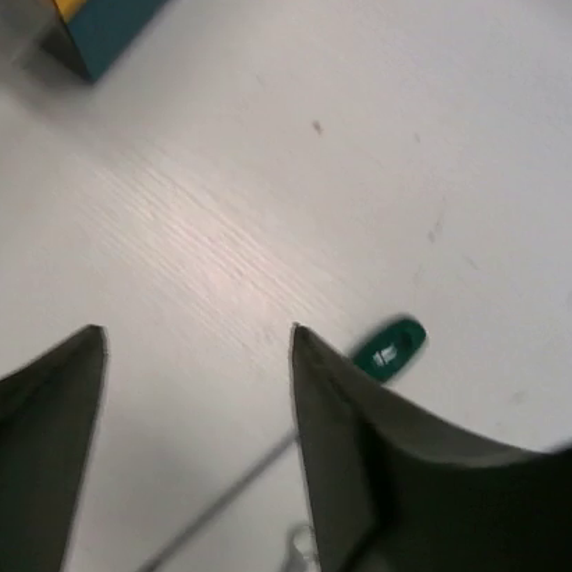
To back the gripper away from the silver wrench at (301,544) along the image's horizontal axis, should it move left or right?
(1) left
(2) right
1
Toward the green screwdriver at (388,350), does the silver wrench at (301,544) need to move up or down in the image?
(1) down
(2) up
2
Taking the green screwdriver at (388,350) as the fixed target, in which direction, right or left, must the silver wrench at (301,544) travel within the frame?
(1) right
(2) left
1
